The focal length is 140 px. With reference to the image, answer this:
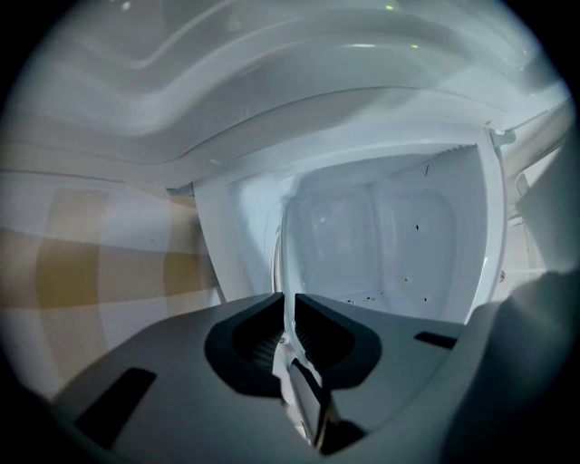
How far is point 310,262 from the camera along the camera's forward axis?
1.137 ft

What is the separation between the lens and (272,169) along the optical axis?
2.77 inches

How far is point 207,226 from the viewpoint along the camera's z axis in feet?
0.269

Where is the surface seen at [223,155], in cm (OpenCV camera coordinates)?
(-3.1, -3.5, 5.4)

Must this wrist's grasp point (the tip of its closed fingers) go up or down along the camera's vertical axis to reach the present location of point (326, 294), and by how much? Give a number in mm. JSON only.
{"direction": "down", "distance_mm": 118}

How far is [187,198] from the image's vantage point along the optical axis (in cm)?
9.1

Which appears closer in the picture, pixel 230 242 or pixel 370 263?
pixel 230 242

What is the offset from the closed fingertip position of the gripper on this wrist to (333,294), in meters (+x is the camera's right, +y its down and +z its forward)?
(0.107, 0.119, 0.230)

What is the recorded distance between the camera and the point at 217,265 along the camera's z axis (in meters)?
0.087

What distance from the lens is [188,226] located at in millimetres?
91

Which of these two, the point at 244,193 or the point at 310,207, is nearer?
the point at 244,193

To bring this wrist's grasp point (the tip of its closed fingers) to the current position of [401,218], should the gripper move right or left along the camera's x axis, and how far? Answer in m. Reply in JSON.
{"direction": "right", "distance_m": 0.181}

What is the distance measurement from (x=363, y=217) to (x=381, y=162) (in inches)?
7.03

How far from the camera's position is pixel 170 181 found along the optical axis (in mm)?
61

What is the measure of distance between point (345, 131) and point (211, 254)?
105mm

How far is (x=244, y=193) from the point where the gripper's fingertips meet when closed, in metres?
0.091

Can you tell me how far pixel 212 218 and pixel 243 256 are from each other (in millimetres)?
31

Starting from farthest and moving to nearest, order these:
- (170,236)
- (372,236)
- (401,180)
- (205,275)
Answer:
(372,236) > (401,180) > (205,275) > (170,236)

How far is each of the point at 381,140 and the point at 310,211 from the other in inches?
10.73

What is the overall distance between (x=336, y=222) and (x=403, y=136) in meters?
0.276

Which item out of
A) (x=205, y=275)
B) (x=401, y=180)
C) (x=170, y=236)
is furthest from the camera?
(x=401, y=180)

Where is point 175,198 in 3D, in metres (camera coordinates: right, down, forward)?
(-0.084, -0.024, 0.082)

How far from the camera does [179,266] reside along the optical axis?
78 mm

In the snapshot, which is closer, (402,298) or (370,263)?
(402,298)

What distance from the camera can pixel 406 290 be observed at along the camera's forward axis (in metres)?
0.199

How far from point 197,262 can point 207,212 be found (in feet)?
0.142

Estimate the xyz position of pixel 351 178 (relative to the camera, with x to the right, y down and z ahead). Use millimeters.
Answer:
(113, -99, 233)
